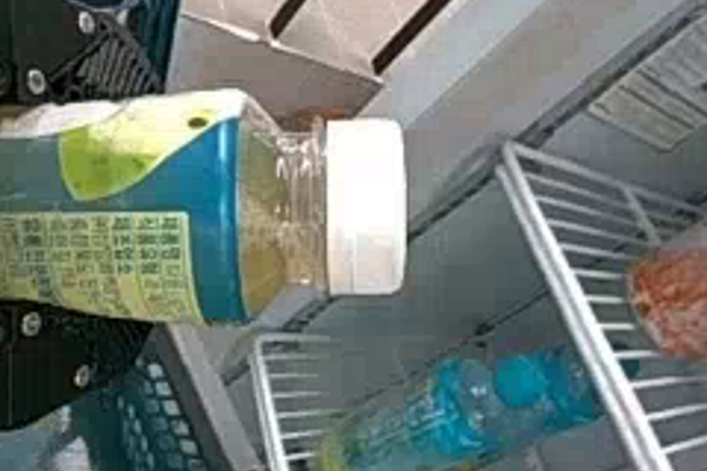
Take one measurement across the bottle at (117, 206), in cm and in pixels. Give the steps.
Physical size ≈ 4.5 cm
Endpoints: (117, 104), (117, 316)
Apparent size = 316 − 104 = 212 px
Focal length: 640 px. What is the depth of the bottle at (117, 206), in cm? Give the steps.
Depth = focal length × physical size / apparent size = 640 × 4.5 / 212 = 13.6 cm
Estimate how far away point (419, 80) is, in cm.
37.4
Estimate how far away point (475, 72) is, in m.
0.35
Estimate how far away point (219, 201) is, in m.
0.12
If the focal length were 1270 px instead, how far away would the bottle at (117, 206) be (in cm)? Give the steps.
Depth = focal length × physical size / apparent size = 1270 × 4.5 / 212 = 27.0 cm
